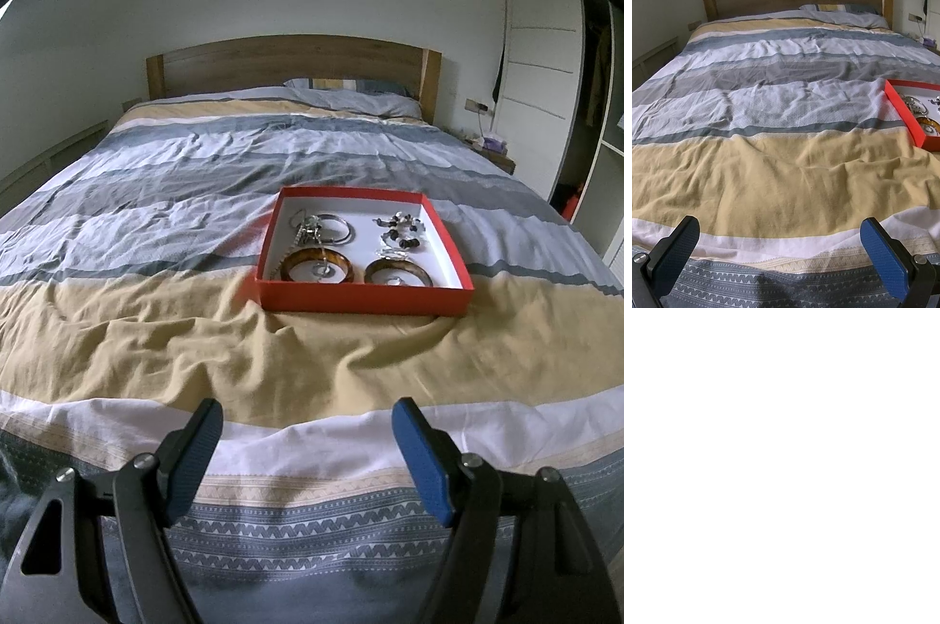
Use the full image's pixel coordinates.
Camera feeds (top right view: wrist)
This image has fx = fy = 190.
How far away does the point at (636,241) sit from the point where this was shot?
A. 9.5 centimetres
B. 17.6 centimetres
B
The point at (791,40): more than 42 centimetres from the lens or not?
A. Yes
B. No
A
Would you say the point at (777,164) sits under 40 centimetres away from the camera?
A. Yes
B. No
A
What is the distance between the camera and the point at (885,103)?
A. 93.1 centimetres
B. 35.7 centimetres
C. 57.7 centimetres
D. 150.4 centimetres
B
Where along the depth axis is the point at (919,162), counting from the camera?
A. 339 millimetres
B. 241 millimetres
B
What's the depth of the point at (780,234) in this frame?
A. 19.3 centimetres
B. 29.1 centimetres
A
